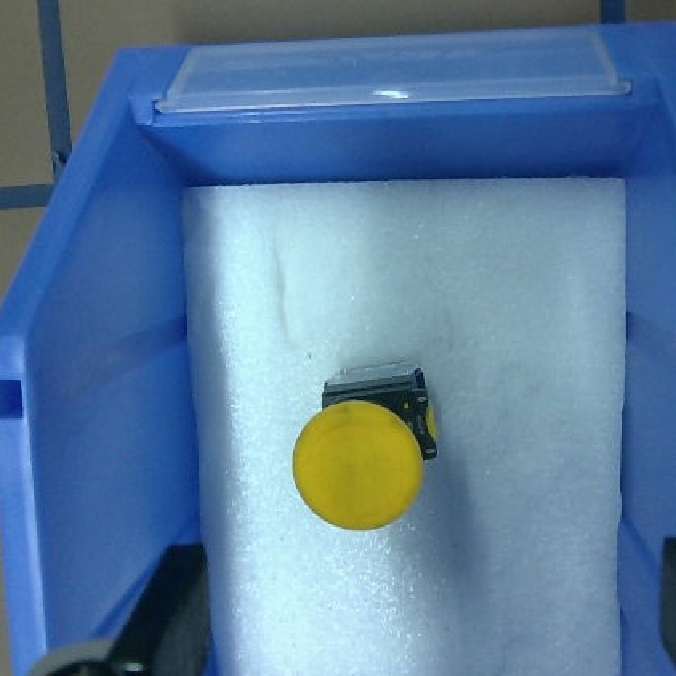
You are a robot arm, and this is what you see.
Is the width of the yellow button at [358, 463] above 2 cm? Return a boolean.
True
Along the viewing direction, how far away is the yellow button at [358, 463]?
21.4 cm.
